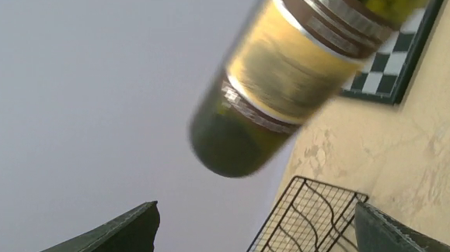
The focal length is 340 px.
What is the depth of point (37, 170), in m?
0.616
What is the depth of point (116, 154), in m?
0.663
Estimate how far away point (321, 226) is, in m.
0.613
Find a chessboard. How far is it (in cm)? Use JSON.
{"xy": [379, 84], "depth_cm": 55.7}
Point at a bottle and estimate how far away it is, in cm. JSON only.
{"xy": [333, 8], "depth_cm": 15.7}
